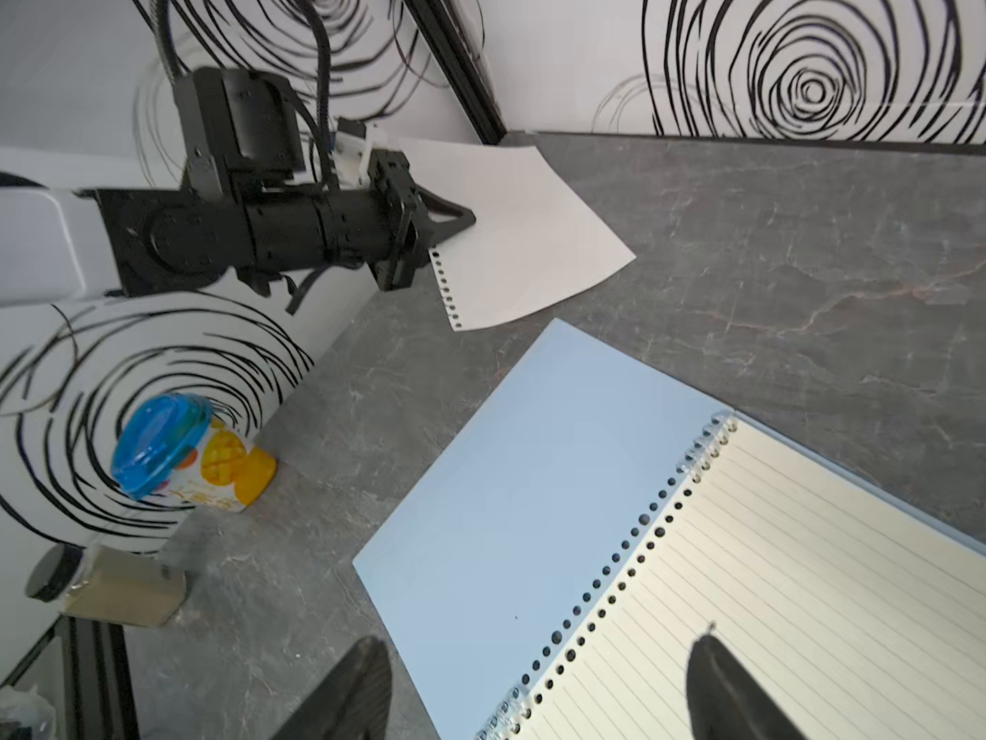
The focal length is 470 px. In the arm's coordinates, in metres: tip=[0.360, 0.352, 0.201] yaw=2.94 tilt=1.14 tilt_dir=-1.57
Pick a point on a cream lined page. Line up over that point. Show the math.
Cream lined page: at (930, 667)
Going straight down, the gripper lands at: (687, 723)
Error right in the picture ≈ 0.111 m
Error up in the picture ≈ 0.019 m
Picture right, in the arm's axes = (cos(yaw), sin(yaw)) = (cos(2.94), sin(2.94)) = (-0.980, 0.200)
Picture up, in the arm's axes = (-sin(yaw), cos(yaw)) = (-0.200, -0.980)
Move = error right × picture right + error up × picture up = 0.111 × (-0.980, 0.200) + 0.019 × (-0.200, -0.980) = (-0.113, 0.004) m
Goal = tip + move = (0.360, 0.352) + (-0.113, 0.004) = (0.247, 0.356) m
Distance to move = √((-0.113)² + 0.004²) = 0.113 m
Lined up before moving (within 0.02 m)? 0.113 ≥ 0.02, so no
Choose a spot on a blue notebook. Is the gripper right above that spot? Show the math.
Blue notebook: at (489, 575)
Going straight down, the gripper lands at: (687, 723)
Error right in the picture ≈ -0.122 m
Error up in the picture ≈ 0.082 m
Picture right, in the arm's axes = (cos(yaw), sin(yaw)) = (cos(2.94), sin(2.94)) = (-0.980, 0.200)
Picture up, in the arm's axes = (-sin(yaw), cos(yaw)) = (-0.200, -0.980)
Move = error right × picture right + error up × picture up = -0.122 × (-0.980, 0.200) + 0.082 × (-0.200, -0.980) = (0.103, -0.105) m
Goal = tip + move = (0.360, 0.352) + (0.103, -0.105) = (0.463, 0.247) m
Distance to move = √(0.103² + (-0.105)²) = 0.147 m
Lined up (within 0.02 m)? 0.147 ≥ 0.02, so no
